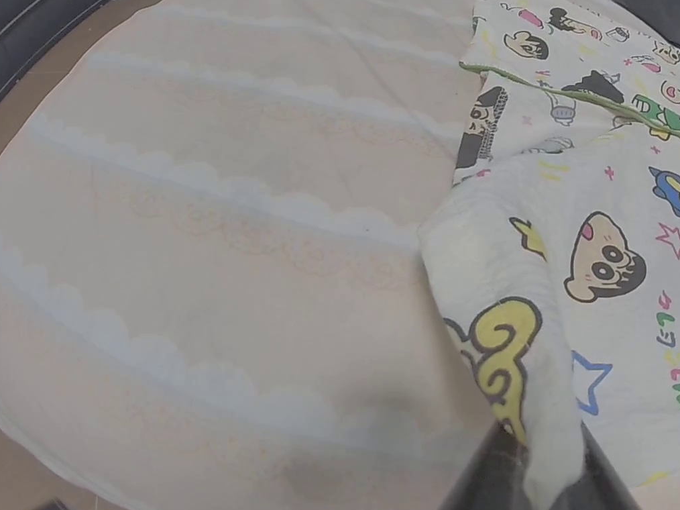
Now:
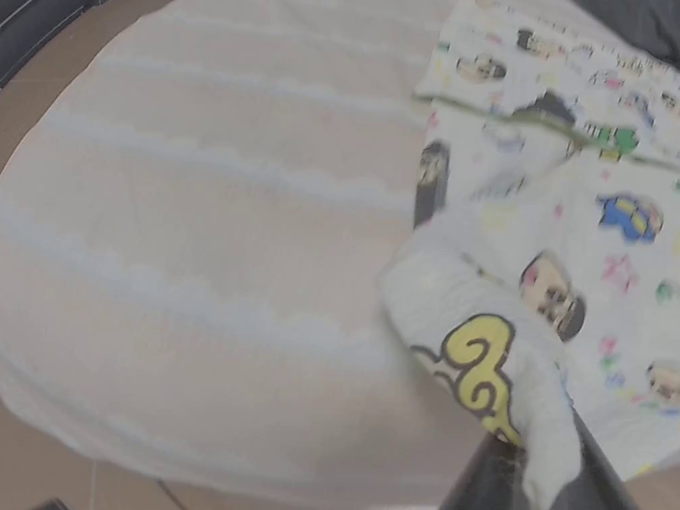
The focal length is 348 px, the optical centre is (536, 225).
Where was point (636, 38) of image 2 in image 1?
[677, 38]
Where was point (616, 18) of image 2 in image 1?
[656, 15]
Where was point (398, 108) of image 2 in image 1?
[413, 114]
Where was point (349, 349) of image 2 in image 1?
[344, 440]
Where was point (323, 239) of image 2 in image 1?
[312, 289]
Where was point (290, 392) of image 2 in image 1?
[275, 486]
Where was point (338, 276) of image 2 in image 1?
[330, 341]
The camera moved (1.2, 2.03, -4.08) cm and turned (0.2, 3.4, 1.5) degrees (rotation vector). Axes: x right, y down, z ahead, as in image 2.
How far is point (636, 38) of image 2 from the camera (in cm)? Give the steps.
In image 1: (677, 38)
Lens distortion: too large to triangulate
Depth ≈ 48.0 cm
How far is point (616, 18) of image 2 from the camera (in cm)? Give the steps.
In image 1: (656, 15)
Lens distortion: too large to triangulate
Depth ≈ 48.8 cm
